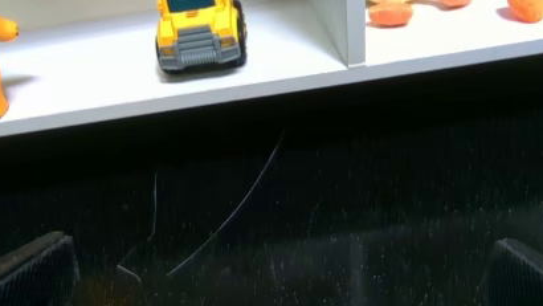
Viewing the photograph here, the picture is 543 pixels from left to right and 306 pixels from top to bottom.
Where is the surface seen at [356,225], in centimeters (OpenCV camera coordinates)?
(6.0, 5.1, 30.8)

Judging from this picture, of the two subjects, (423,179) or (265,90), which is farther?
(423,179)

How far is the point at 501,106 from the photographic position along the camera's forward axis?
1.348 feet

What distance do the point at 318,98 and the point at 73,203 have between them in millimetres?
258

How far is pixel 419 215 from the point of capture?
1.020ft

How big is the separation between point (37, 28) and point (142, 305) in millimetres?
340

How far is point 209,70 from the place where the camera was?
31.6 cm

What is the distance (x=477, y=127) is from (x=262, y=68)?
0.681 ft

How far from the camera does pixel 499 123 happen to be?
0.389m

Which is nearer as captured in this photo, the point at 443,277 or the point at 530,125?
the point at 443,277

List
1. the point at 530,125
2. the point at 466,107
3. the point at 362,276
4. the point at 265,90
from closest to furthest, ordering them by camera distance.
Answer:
the point at 362,276, the point at 265,90, the point at 530,125, the point at 466,107

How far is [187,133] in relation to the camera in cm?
43.3

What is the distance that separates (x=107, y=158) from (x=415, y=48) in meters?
0.292

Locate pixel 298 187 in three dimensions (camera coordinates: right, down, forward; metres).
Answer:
(0.022, 0.027, 0.348)

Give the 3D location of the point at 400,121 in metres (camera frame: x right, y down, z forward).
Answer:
(0.122, -0.030, 0.410)

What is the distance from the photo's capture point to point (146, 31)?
0.401 m

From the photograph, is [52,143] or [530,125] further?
[52,143]

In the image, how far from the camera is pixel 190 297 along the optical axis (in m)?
0.274

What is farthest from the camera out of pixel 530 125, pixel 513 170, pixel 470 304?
pixel 530 125

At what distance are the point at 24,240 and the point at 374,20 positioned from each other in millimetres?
328

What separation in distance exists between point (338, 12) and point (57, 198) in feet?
0.918

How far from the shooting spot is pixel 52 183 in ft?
1.264

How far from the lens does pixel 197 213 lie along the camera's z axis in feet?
1.099
